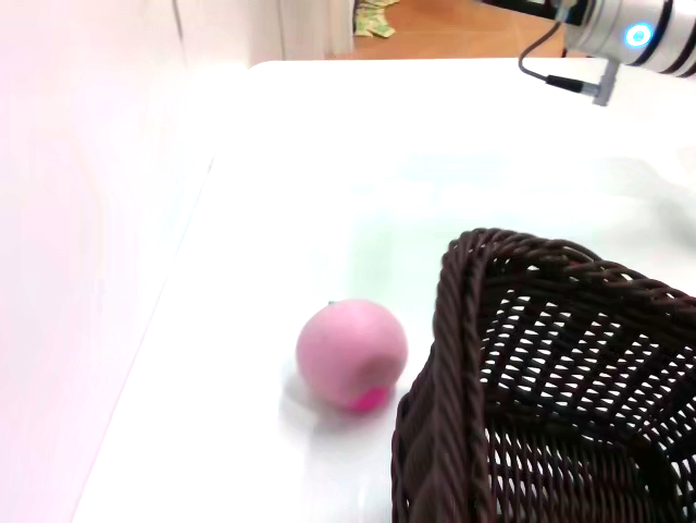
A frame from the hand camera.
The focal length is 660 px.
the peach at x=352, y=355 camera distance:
36 cm
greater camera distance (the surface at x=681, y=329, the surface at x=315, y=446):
the surface at x=315, y=446
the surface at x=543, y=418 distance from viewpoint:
37 cm
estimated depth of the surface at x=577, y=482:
35 cm
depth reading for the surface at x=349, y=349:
36 cm
